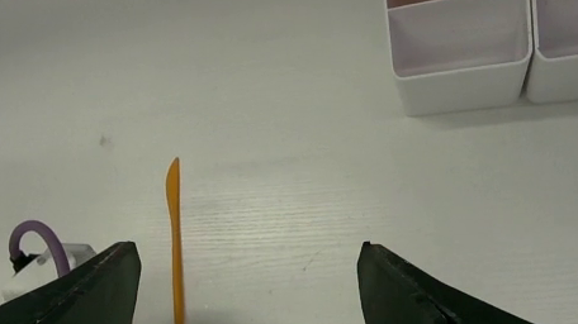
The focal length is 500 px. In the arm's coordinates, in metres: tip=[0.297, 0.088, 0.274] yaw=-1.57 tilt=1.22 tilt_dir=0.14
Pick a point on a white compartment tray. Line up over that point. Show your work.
White compartment tray: at (465, 91)
Spot straight below the gripper: (381, 319)
Error right in the image ≈ 0.084 m
Error up in the image ≈ 0.164 m
Image right, in the arm's axes = (cos(yaw), sin(yaw)) = (cos(-1.57), sin(-1.57)) = (0.001, -1.000)
Image up, in the arm's axes = (-sin(yaw), cos(yaw)) = (1.000, 0.001)
Move = error right × image right + error up × image up = 0.084 × (0.001, -1.000) + 0.164 × (1.000, 0.001) = (0.164, -0.084) m
Goal = tip + move = (0.297, 0.088) + (0.164, -0.084) = (0.461, 0.004) m
Length of the move = √(0.164² + (-0.084)²) = 0.184 m
Lined up before the move (within 0.02 m)? 0.184 ≥ 0.02, so no
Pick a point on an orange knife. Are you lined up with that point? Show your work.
Orange knife: at (175, 249)
Spot straight below the gripper: (381, 319)
Error right in the image ≈ -0.185 m
Error up in the image ≈ 0.070 m
Image right, in the arm's axes = (cos(yaw), sin(yaw)) = (cos(-1.57), sin(-1.57)) = (0.001, -1.000)
Image up, in the arm's axes = (-sin(yaw), cos(yaw)) = (1.000, 0.001)
Move = error right × image right + error up × image up = -0.185 × (0.001, -1.000) + 0.070 × (1.000, 0.001) = (0.070, 0.185) m
Goal = tip + move = (0.297, 0.088) + (0.070, 0.185) = (0.367, 0.273) m
Length of the move = √(0.070² + 0.185²) = 0.198 m
Lined up (within 0.02 m)? 0.198 ≥ 0.02, so no
